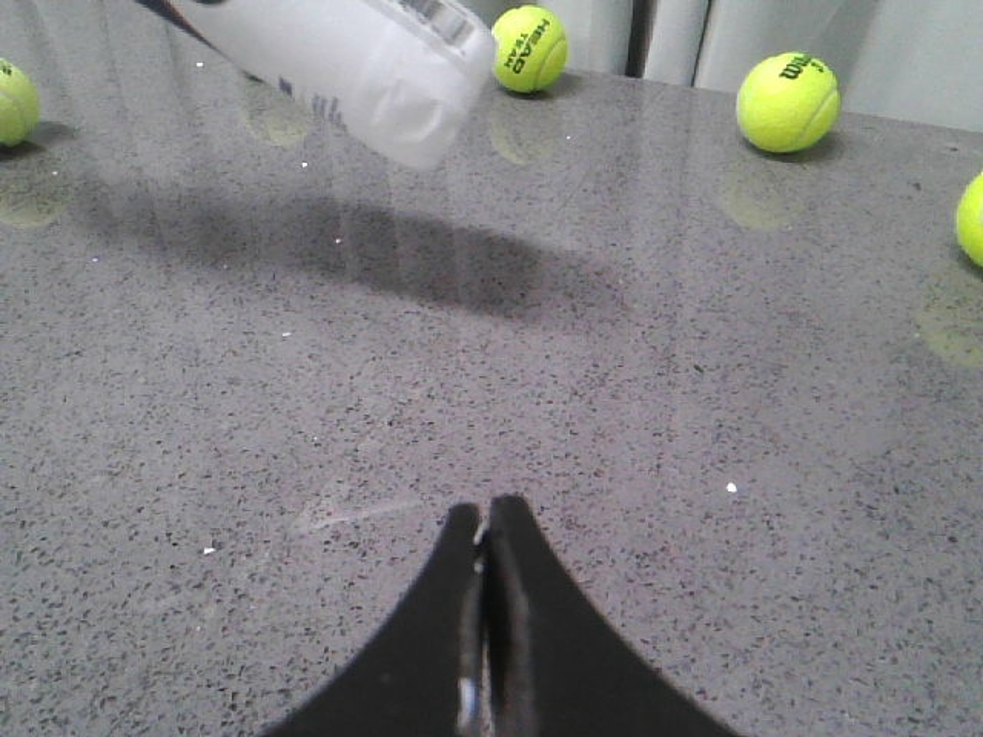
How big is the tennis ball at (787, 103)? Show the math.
Real span ≈ 6.6 cm
Opposite edges: (787, 52), (787, 152)
Apparent span = 152 - 52 = 100 px
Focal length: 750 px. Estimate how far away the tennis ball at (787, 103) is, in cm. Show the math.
Depth = focal length · real span / apparent span = 750 · 6.6 / 100 = 49.5 cm
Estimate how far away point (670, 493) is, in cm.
31.2
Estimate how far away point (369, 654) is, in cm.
7.4
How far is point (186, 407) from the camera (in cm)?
35.2
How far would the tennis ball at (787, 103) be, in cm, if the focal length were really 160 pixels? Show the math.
Depth = focal length · real span / apparent span = 160 · 6.6 / 100 = 10.6 cm
